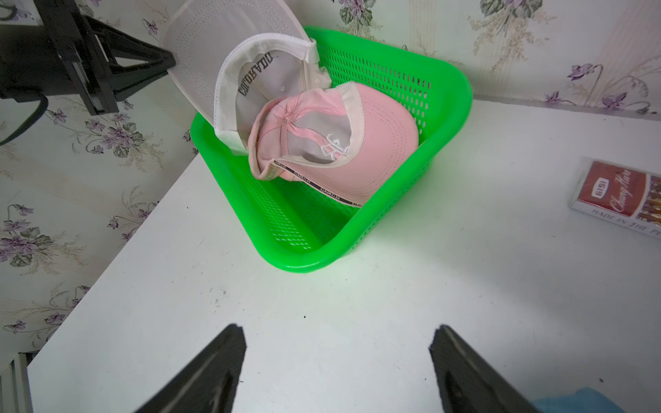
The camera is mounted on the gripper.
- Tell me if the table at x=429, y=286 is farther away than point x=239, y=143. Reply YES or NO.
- NO
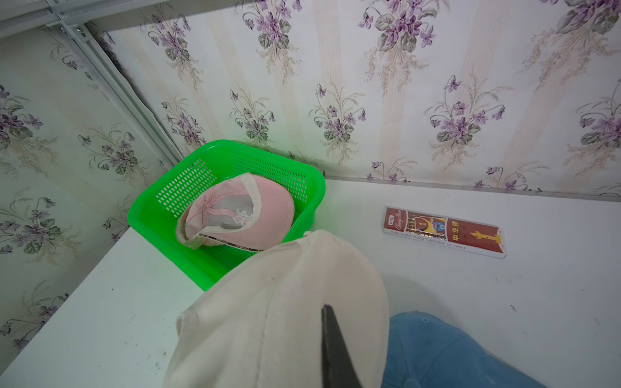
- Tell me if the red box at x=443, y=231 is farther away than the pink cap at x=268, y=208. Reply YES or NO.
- NO
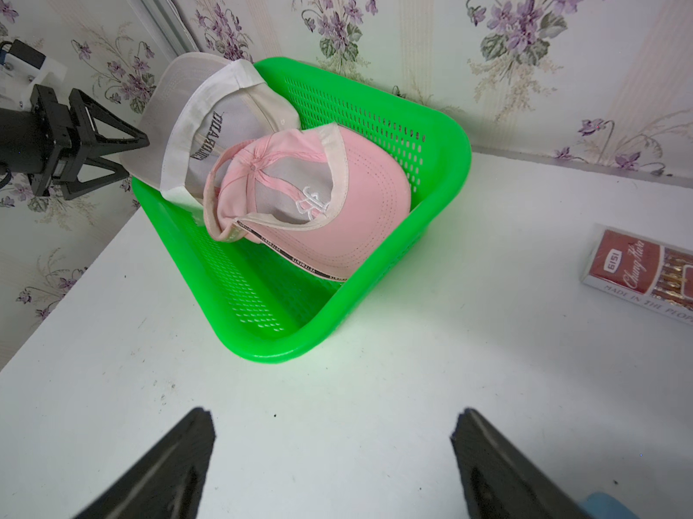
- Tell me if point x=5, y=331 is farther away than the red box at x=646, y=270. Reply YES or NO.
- YES
